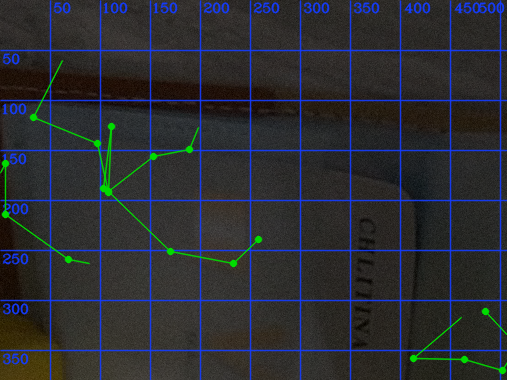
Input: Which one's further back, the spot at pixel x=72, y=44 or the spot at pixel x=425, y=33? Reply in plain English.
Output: The spot at pixel x=72, y=44, by depth.
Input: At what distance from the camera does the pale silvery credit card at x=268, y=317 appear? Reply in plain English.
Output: 0.101 m or so.
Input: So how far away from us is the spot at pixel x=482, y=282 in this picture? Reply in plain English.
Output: Maybe 0.088 m.
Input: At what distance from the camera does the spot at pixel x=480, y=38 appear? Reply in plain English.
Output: About 0.087 m from the camera.
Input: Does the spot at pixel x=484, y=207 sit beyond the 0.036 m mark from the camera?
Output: Yes
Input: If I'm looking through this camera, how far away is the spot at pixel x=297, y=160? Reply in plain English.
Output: Roughly 0.095 m.
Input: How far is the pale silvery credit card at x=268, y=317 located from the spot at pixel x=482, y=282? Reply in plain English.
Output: That's roughly 0.030 m.
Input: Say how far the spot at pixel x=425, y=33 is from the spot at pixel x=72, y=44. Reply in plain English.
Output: It comes to 0.057 m.
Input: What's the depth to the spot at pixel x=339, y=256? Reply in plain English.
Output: Approximately 0.094 m.
